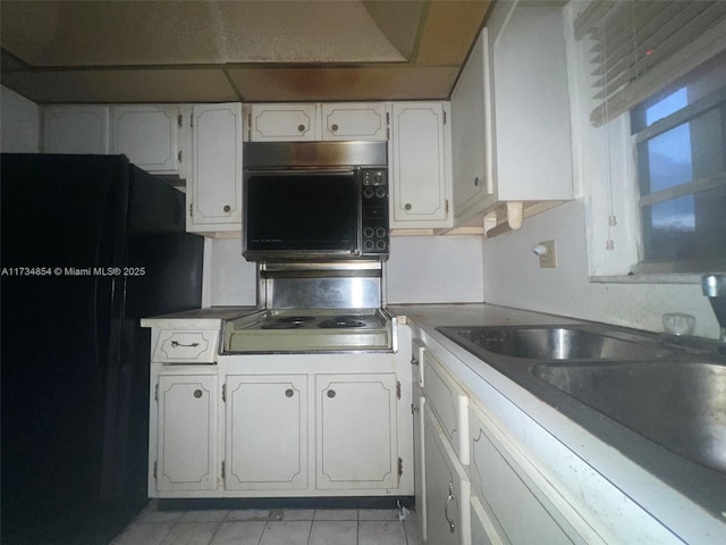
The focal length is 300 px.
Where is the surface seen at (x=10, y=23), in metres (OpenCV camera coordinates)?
(-1.51, -1.07, 1.30)

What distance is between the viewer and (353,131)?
173 centimetres

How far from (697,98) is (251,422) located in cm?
195

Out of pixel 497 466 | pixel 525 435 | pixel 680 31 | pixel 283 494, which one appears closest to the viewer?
pixel 525 435

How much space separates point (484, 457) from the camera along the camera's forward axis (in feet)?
1.94

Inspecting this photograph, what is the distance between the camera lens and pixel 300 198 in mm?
1661

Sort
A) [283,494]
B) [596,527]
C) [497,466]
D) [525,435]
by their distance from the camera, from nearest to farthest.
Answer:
[596,527] → [525,435] → [497,466] → [283,494]

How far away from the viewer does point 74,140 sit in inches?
67.5

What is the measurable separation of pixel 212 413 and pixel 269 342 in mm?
420

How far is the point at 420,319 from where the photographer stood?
1.30 meters

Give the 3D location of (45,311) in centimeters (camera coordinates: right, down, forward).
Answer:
(-122, 15, 116)

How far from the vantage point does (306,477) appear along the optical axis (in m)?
1.39

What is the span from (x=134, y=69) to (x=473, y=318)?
197 centimetres

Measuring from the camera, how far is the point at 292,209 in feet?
5.44

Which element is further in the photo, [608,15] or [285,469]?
[285,469]

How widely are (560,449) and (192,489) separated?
1647 mm

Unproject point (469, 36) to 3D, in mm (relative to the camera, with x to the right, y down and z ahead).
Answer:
(448, -994, 1280)

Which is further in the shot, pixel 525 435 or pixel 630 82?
pixel 630 82

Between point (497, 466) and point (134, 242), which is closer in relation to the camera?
point (497, 466)

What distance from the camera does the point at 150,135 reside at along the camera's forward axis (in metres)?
1.72

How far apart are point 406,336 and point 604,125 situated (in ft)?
3.68

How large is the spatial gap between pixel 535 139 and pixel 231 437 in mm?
1797

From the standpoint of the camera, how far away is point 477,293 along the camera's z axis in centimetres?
202
